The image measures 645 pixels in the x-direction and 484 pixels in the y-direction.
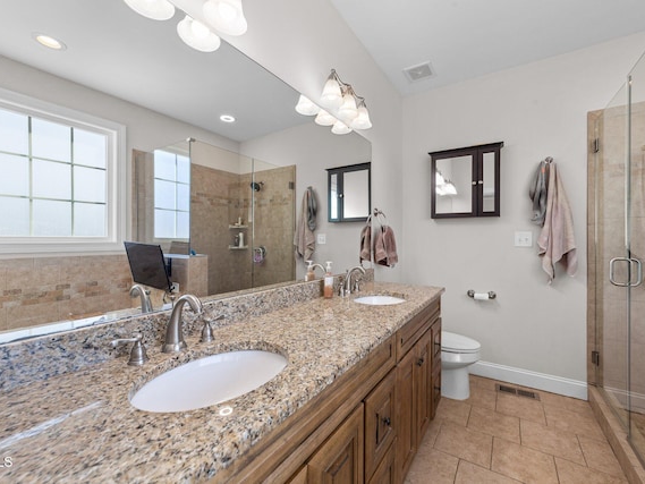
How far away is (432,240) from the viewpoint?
8.35 feet

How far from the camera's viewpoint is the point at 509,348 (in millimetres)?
2219

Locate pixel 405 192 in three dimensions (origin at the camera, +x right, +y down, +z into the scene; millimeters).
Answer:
(816, -486, 2699)

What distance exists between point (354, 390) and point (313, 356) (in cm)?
19

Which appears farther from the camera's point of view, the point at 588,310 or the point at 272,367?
the point at 588,310

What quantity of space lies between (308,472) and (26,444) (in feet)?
1.66

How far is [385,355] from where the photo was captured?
1079 millimetres

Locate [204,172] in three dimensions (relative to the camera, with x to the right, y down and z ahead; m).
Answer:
(-0.45, -0.26, 1.10)

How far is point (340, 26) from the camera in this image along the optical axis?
1818 mm

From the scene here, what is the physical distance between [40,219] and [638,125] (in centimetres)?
269

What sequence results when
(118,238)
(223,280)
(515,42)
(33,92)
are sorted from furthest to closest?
(515,42), (223,280), (118,238), (33,92)

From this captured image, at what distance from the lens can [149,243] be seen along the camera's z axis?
0.91 m

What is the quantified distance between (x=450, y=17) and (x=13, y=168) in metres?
2.25

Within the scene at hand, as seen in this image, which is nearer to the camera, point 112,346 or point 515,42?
point 112,346

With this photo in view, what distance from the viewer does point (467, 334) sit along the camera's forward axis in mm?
2385

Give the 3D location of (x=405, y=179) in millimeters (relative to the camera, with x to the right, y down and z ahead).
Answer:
(816, -608, 2701)

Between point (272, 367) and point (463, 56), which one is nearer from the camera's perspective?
point (272, 367)

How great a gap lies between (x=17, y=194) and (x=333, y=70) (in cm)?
156

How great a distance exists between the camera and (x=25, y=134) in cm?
66

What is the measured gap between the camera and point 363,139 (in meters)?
2.07

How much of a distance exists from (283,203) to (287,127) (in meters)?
0.39

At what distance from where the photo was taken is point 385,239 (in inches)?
86.1

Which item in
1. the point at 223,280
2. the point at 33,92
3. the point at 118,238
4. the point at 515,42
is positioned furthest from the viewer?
the point at 515,42
